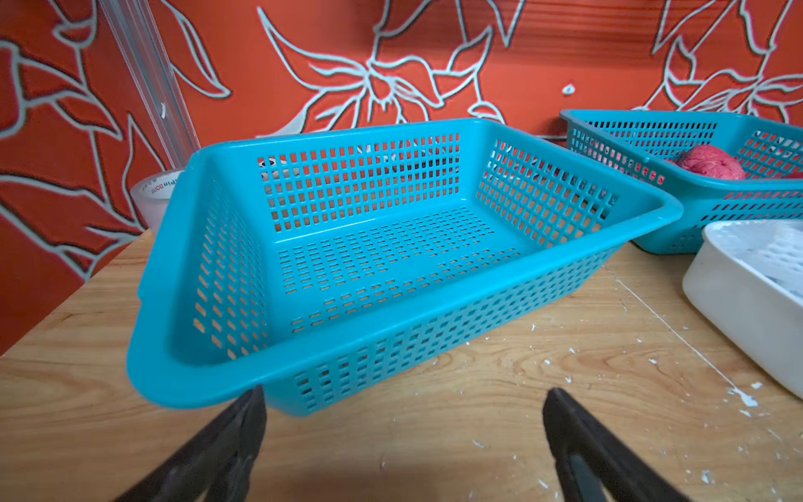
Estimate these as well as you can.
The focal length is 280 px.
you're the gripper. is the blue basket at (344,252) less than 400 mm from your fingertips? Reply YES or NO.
YES
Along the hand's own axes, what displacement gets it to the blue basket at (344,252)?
69 mm to the left; 63 mm down; 215 mm forward
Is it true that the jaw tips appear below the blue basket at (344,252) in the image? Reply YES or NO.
YES
